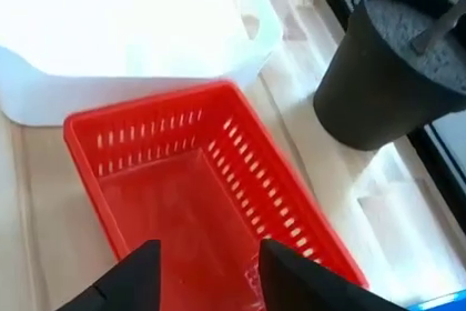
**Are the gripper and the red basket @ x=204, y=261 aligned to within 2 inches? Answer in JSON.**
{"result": false}

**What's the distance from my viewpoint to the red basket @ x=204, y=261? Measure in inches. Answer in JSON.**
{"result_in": 9.4}

